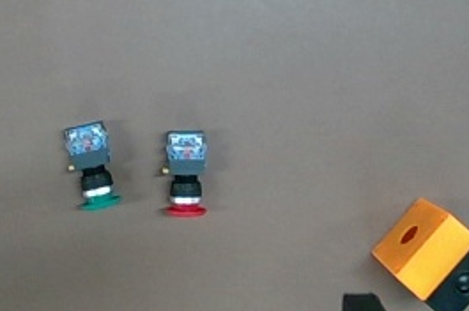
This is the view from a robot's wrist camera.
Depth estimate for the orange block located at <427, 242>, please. It's 579 millimetres away.
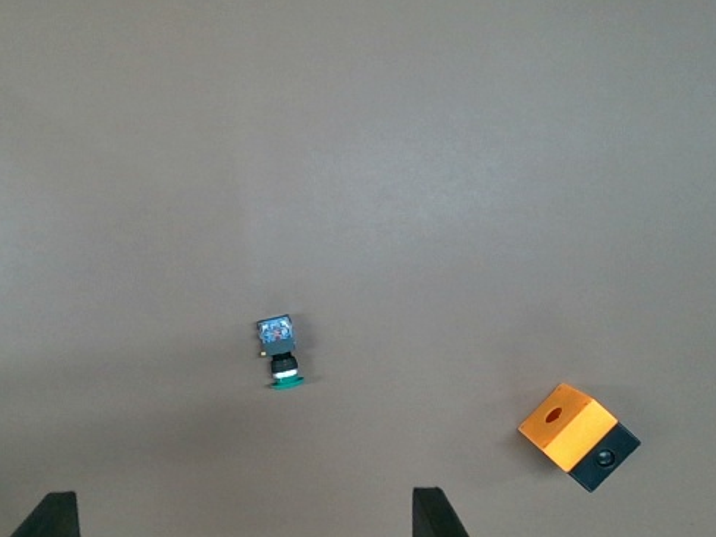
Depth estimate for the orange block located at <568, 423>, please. It's 555 millimetres away.
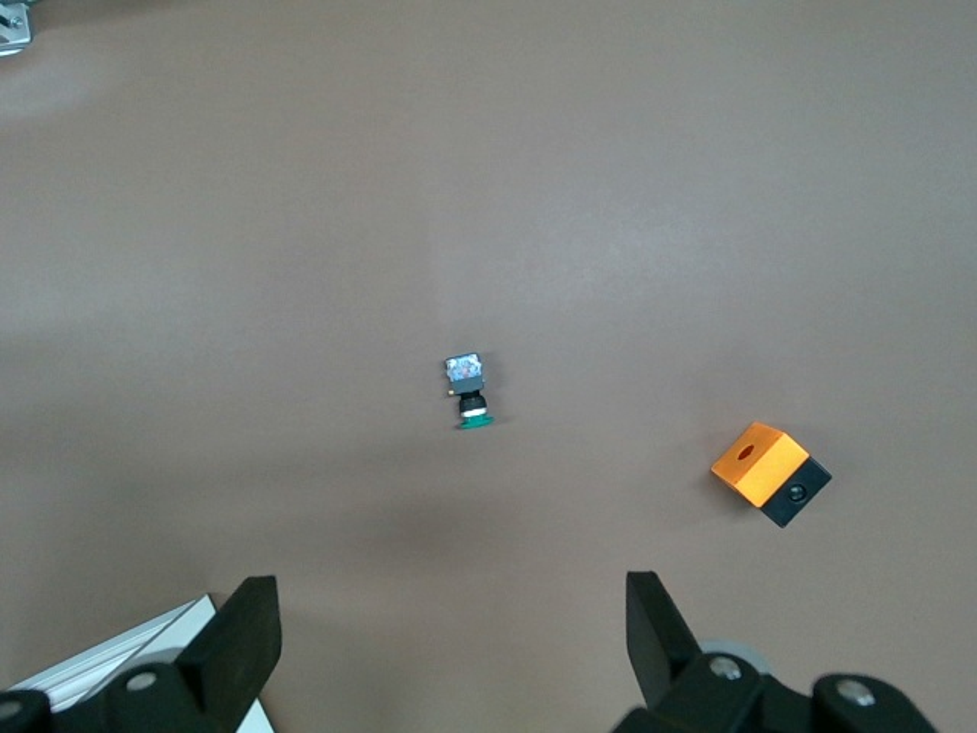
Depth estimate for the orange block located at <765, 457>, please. It's 568 millimetres away.
